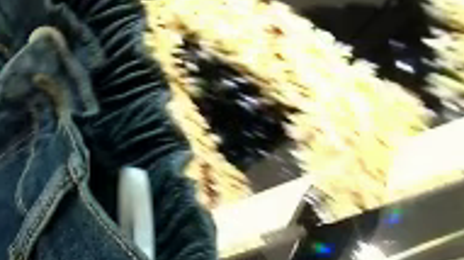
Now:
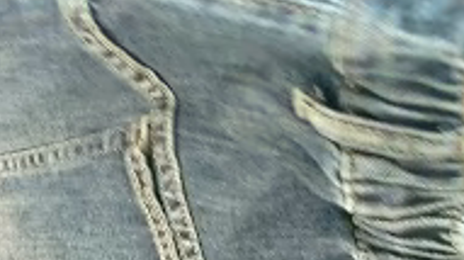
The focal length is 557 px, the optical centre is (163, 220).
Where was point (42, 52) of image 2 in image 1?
out of view
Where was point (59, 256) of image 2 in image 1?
out of view
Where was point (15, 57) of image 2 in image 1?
out of view
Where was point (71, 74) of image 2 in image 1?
out of view
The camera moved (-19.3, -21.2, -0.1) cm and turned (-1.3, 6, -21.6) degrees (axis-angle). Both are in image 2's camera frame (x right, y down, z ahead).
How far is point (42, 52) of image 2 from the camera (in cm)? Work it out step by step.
In image 1: out of view, so can't triangulate
Depth by eye ≈ 25.7 cm
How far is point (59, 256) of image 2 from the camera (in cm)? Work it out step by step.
In image 1: out of view, so can't triangulate
Depth by eye ≈ 29.9 cm
